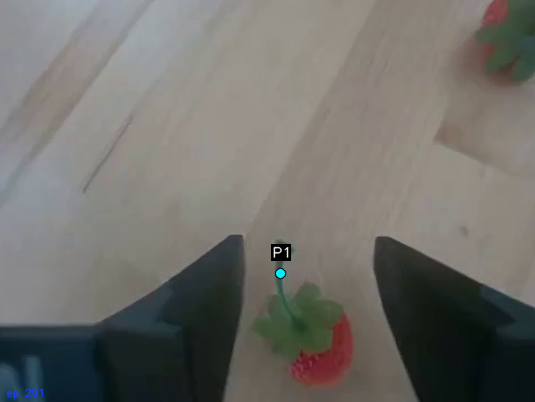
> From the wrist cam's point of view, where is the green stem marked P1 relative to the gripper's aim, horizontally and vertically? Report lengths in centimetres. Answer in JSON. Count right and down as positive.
{"right_cm": -0.7, "down_cm": 1.2}
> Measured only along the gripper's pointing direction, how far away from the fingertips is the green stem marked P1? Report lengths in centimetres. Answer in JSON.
{"result_cm": 1.3}
